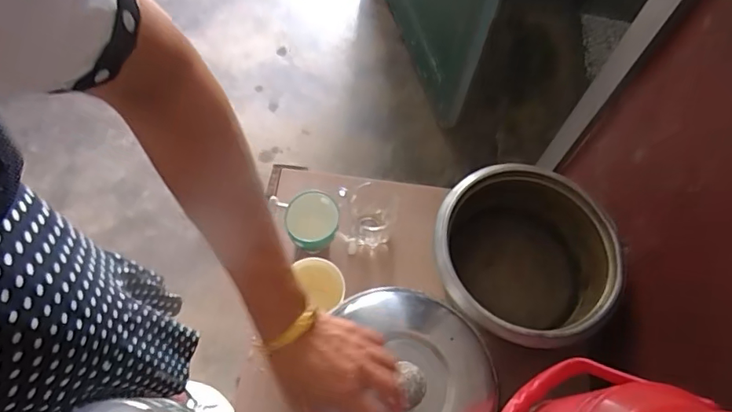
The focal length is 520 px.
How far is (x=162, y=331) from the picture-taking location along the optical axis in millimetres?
825

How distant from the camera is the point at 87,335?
0.576 meters

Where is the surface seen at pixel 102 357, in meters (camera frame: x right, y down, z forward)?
(-0.319, 0.183, 0.628)

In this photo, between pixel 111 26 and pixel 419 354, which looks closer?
pixel 111 26

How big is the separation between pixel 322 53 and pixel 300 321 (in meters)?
1.388

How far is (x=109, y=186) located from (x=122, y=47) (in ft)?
4.052

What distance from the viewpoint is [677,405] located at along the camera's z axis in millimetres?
407

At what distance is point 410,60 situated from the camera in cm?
163.4

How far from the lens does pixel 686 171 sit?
0.609 metres

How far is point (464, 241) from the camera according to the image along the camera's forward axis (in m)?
0.857

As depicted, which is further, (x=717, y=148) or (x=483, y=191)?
(x=483, y=191)

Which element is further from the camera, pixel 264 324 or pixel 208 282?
pixel 208 282

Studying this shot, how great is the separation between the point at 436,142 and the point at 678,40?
0.936m

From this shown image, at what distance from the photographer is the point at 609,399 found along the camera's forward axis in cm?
46.3

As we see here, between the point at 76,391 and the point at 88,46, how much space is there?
0.496 metres

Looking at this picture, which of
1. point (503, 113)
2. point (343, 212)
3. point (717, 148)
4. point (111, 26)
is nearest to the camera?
point (111, 26)

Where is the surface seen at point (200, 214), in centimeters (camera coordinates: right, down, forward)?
(-12.7, 0.6, 39.8)

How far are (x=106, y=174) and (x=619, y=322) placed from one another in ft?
4.156

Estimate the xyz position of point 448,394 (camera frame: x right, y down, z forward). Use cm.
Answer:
(8.8, 20.2, 55.7)

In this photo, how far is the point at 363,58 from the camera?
167.9cm

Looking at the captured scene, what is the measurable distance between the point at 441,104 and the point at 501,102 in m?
0.178

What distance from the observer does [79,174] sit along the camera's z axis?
4.643 ft

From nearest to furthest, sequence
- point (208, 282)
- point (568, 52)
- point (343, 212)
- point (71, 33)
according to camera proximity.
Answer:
point (71, 33)
point (343, 212)
point (208, 282)
point (568, 52)
